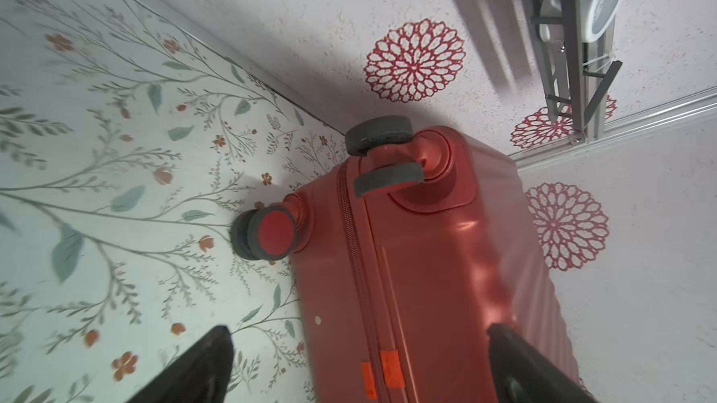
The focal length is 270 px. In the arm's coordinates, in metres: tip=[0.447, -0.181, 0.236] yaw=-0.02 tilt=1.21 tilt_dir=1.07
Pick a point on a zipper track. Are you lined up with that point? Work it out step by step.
Zipper track: pixel (355, 263)
Where the gripper would land if it went straight down: (155, 343)
Offset right in the image ≈ 0.116 m
Offset up in the image ≈ 0.064 m
Image right, in the arm's axes = (cos(yaw), sin(yaw)) = (cos(-0.02), sin(-0.02)) = (1.000, -0.020)
Image up, in the arm's axes = (-sin(yaw), cos(yaw)) = (0.020, 1.000)
Move = offset right × image right + offset up × image up = 0.116 × (1.000, -0.020) + 0.064 × (0.020, 1.000) = (0.117, 0.062) m
Goal = tip + move = (0.447, -0.181) + (0.117, 0.062) = (0.564, -0.119) m
Distance to move = √(0.117² + 0.062²) = 0.132 m
Lined up (within 0.02 m)? 0.132 ≥ 0.02, so no
